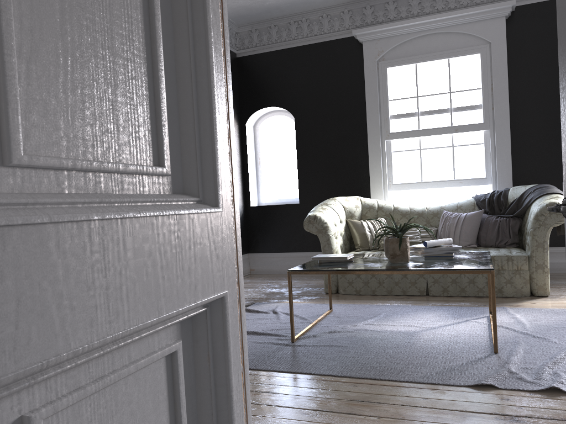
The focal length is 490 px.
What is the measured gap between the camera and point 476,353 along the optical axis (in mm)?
3246

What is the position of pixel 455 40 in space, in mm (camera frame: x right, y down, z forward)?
(2295, -2426, 6532)

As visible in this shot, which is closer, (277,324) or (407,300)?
(277,324)

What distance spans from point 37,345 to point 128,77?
44cm

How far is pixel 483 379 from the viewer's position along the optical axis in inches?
108

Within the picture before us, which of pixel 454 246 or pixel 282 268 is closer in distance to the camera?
pixel 454 246

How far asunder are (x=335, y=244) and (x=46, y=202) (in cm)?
524

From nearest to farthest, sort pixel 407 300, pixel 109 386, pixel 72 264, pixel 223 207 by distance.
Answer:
pixel 72 264
pixel 109 386
pixel 223 207
pixel 407 300

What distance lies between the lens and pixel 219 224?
946mm

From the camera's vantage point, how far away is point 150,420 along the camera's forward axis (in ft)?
2.60

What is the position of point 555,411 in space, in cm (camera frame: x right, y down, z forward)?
(130, 90, 234)

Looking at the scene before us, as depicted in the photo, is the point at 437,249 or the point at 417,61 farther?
the point at 417,61

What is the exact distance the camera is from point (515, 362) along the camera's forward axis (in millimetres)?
2993

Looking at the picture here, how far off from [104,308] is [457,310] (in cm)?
431

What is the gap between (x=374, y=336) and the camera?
12.4 ft

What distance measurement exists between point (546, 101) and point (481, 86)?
0.81 m

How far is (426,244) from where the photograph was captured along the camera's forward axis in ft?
13.0

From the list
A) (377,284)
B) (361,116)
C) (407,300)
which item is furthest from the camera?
(361,116)

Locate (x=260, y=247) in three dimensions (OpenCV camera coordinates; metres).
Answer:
(-0.37, 0.41, 7.82)

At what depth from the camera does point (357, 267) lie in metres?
3.63

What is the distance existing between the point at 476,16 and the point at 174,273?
22.1 feet

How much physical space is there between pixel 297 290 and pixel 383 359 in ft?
9.60

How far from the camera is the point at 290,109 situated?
296 inches
